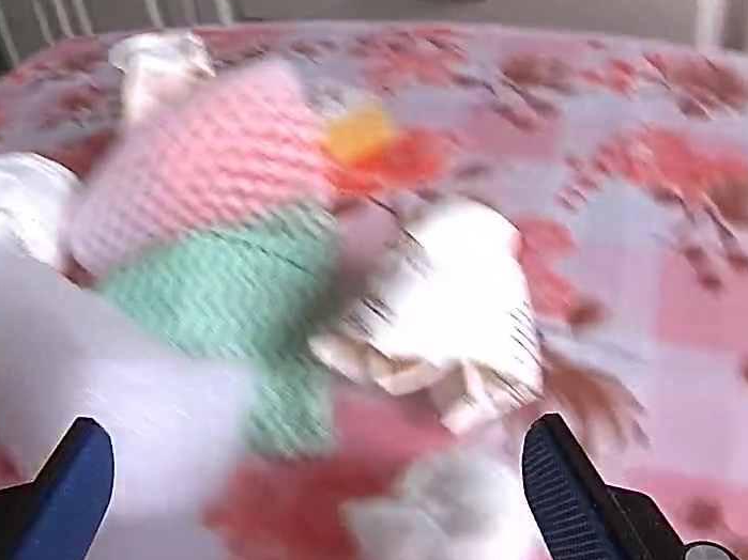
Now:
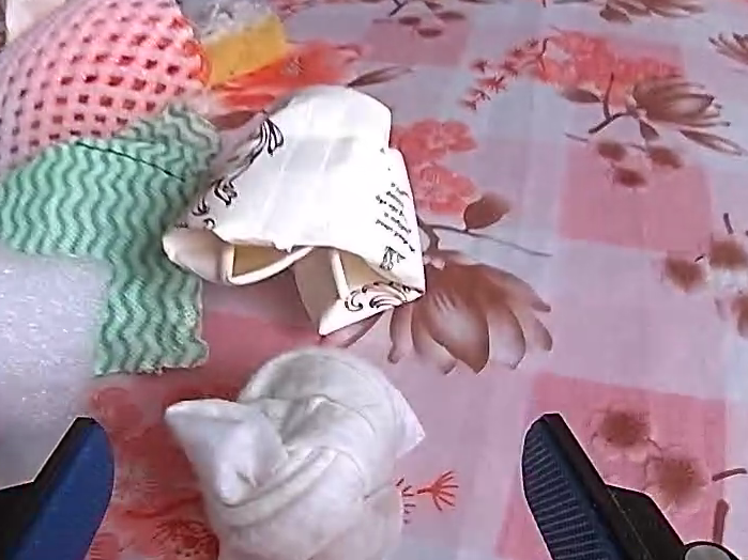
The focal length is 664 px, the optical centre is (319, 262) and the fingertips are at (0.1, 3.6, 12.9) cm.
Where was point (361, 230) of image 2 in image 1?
[496, 344]
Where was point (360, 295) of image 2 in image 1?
[486, 399]
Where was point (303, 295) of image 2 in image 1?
[433, 394]
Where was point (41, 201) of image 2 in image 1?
[176, 287]
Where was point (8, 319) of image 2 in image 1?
[170, 413]
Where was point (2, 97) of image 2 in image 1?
[132, 180]
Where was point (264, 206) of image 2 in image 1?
[416, 323]
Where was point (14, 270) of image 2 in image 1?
[177, 370]
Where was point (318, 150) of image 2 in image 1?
[460, 270]
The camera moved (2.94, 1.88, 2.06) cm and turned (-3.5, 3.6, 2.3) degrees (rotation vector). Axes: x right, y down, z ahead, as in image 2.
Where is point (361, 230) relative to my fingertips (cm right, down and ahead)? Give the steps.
In image 1: (496, 344)
Lens distortion: small
With the camera's turn undone = (496, 344) rotated by (3.5, -3.6, -2.3) degrees = (453, 296)
Disparity in x = 453 - 361 = 92 px
Pixels from centre = 453 - 319 = 134 px
Depth = (focal length × move right - pixels from centre × move ahead) / disparity = (664 × 2.94 - 134 × 2.06) / 92 = (1952.16 - 276.04) / 92 = 1676.12 / 92 = 18.2 cm
Right of the camera = (x - centre x) × depth / focal length = (361 - 319) × 18.2 / 664 = 1.2 cm
Down from the camera = (y - centre y) × depth / focal length = (230 - 262) × 18.2 / 664 = -0.9 cm
From the fingertips = (right, down, depth) - fingertips = (1.2, -0.9, 18.2) - (0.1, 3.6, 12.9) = (1.1, -4.5, 5.3) cm
Would closing now pinch that exact spot? no
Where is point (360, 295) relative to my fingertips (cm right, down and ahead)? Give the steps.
In image 1: (486, 399)
Lens distortion: too large to triangulate
Estimated depth ≈ 18.4 cm
Right of the camera = (x - centre x) × depth / focal length = (360 - 319) × 18.4 / 664 = 1.1 cm
Down from the camera = (y - centre y) × depth / focal length = (295 - 262) × 18.4 / 664 = 0.9 cm
From the fingertips = (right, down, depth) - fingertips = (1.1, 0.9, 18.4) - (0.1, 3.6, 12.9) = (1.0, -2.7, 5.5) cm
Would closing now pinch that exact spot? no
